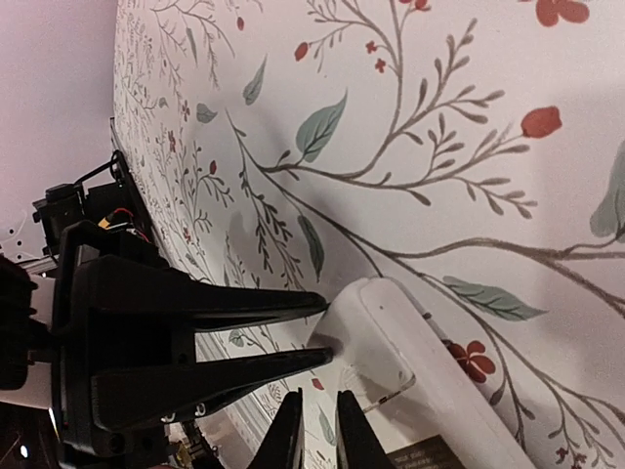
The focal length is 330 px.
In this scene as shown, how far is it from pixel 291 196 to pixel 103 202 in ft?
1.256

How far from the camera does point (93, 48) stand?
416mm

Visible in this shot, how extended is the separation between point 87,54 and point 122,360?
56.3 cm

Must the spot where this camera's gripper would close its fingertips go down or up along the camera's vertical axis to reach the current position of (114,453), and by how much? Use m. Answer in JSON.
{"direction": "down", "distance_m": 0.022}

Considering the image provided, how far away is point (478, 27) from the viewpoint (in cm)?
6.0

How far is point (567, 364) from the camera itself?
0.200 ft

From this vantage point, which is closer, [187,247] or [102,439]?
[102,439]

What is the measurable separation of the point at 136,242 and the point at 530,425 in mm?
173

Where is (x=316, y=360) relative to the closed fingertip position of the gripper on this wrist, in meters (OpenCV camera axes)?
(0.000, -0.013, 0.006)

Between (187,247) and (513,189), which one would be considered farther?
(187,247)

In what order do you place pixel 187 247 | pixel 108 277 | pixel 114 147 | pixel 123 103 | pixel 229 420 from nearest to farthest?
pixel 108 277
pixel 187 247
pixel 229 420
pixel 123 103
pixel 114 147

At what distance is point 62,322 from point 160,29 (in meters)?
0.237

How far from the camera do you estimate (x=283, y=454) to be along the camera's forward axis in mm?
62

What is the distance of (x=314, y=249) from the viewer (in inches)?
5.09

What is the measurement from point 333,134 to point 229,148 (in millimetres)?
77

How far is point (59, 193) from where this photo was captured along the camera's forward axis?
34.4cm

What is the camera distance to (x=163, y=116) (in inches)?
9.76

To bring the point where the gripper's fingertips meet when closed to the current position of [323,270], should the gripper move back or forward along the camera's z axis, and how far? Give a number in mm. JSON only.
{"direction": "forward", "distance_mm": 35}

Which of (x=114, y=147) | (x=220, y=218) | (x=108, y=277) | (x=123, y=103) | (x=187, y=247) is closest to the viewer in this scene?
(x=108, y=277)

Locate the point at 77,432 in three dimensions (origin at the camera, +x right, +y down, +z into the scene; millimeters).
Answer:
(-79, 67, 78)

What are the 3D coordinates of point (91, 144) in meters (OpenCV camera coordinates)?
(-0.437, -0.174, 0.537)

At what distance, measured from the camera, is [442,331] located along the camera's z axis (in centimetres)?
9.1

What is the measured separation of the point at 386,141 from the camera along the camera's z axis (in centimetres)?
9.1

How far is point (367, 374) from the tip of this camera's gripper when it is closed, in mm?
18

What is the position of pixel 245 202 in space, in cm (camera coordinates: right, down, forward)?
(-3.5, -1.5, 16.5)

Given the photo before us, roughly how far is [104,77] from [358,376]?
2.033ft

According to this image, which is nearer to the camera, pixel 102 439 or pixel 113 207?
pixel 102 439
